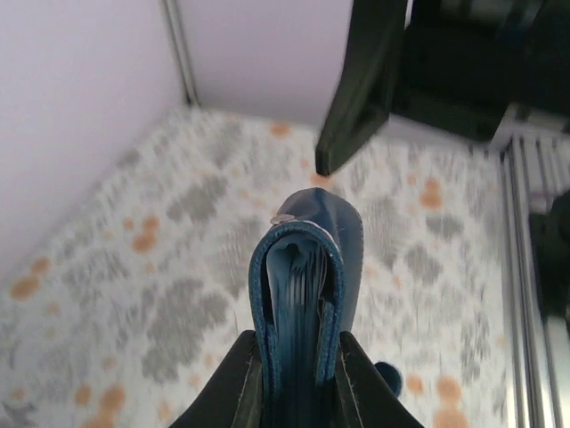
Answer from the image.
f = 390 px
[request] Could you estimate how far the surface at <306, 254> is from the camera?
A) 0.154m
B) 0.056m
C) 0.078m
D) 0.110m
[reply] C)
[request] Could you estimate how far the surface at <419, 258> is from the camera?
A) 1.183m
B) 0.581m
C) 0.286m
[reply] B)
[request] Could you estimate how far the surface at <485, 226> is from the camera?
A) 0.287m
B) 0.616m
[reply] B)
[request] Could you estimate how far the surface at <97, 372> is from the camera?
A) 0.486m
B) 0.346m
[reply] A)
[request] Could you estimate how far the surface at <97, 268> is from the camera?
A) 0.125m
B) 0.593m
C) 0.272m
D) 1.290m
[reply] B)
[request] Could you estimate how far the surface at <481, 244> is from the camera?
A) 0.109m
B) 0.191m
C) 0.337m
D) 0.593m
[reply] D)
